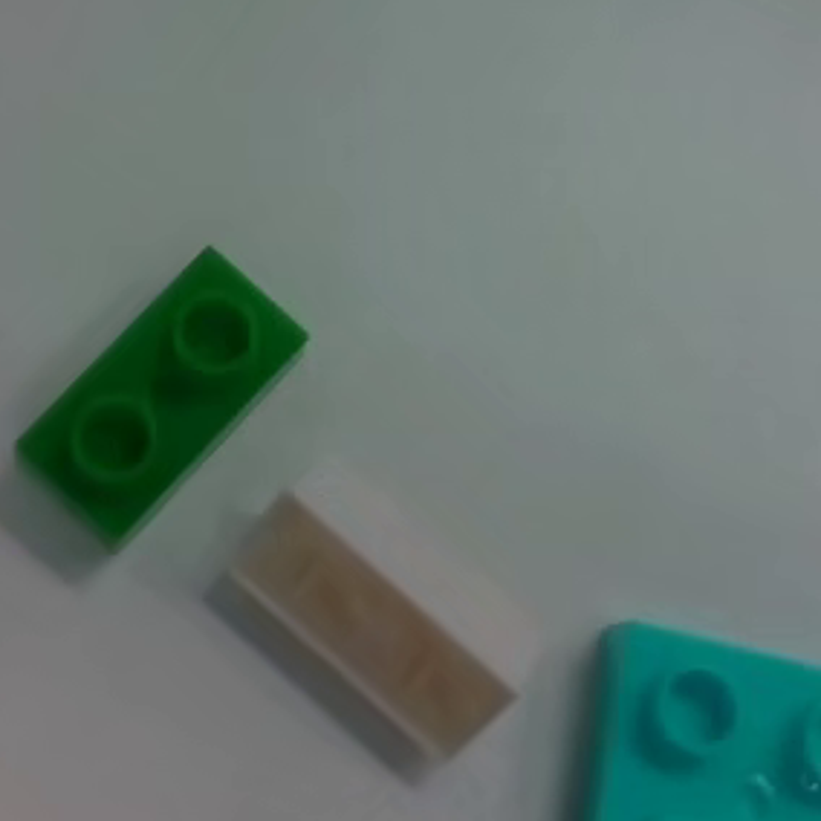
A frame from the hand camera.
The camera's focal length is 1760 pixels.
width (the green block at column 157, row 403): 1.5 cm
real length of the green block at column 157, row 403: 3.0 cm
